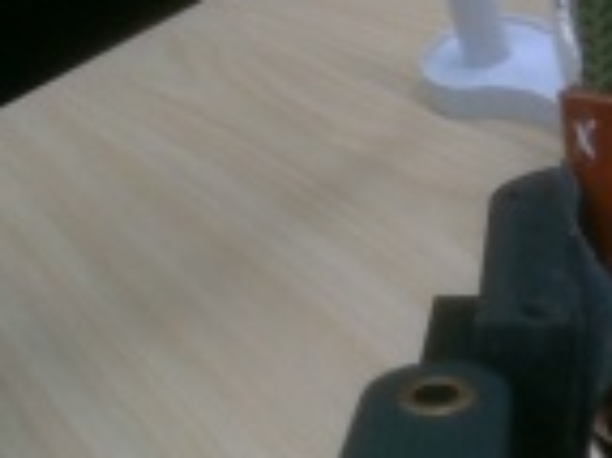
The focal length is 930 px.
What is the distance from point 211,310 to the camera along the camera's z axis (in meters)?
0.34

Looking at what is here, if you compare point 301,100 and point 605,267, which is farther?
point 301,100

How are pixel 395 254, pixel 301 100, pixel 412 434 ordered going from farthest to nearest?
pixel 301 100 → pixel 395 254 → pixel 412 434

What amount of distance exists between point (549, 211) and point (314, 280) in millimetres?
255

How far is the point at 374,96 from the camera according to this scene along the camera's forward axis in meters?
0.42

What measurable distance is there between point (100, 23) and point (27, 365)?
442mm

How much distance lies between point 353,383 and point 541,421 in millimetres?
223

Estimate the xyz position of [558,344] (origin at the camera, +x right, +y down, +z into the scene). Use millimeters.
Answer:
(19, 9, 69)

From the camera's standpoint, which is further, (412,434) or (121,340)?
(121,340)

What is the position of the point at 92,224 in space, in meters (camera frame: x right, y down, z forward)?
(-0.083, -0.002, 0.409)

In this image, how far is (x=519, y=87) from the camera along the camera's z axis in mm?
362

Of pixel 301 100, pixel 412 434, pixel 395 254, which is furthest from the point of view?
pixel 301 100

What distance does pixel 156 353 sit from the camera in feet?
1.10

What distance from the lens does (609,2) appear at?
0.254 ft

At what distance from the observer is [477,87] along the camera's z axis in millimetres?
373

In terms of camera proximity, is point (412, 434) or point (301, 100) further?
point (301, 100)

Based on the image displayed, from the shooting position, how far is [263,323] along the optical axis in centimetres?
32.9

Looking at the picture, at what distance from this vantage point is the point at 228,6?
0.54 meters

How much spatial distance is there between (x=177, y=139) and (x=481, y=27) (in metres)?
0.15

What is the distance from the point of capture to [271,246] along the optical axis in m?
0.36

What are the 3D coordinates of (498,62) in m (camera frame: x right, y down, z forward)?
(0.080, -0.070, 0.380)

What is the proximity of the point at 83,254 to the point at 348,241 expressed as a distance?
11.0 cm

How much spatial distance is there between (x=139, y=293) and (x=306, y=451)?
0.364 ft
